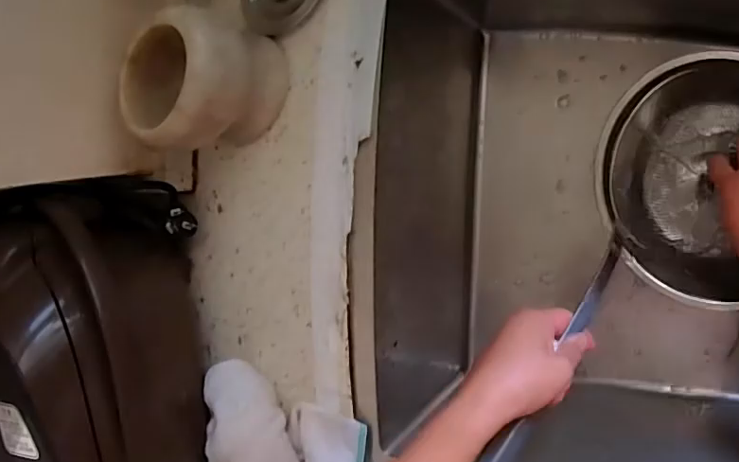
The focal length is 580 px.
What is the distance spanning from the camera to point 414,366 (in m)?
0.52

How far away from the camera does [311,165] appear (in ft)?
1.48

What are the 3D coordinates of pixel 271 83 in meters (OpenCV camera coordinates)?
(-0.081, -0.113, 0.440)

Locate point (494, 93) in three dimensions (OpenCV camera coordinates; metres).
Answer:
(0.126, -0.147, 0.597)

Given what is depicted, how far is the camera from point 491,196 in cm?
60.2

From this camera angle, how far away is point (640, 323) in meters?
0.55

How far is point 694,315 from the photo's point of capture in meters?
0.52

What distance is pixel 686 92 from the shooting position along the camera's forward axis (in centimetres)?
47.8

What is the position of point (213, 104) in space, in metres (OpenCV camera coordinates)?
(-0.111, -0.087, 0.384)

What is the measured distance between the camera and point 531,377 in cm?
36.6

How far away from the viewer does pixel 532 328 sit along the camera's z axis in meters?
0.39

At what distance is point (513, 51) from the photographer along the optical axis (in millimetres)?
588
